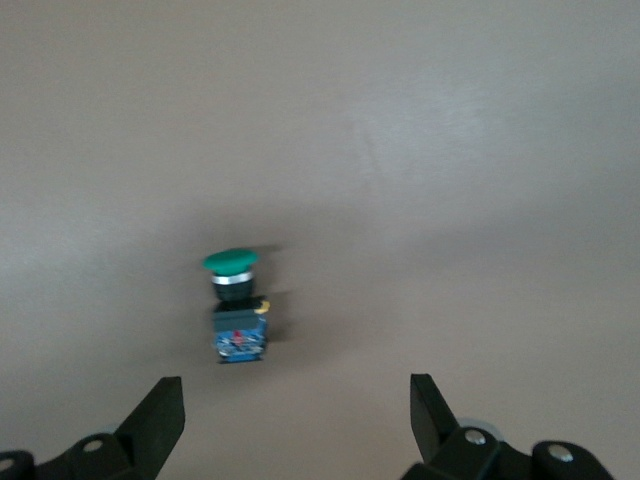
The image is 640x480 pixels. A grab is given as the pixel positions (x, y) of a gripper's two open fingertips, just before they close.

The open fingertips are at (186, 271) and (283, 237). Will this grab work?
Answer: Yes

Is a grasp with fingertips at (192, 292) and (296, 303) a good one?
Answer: Yes

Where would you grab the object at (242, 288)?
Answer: [[205, 304], [283, 296]]

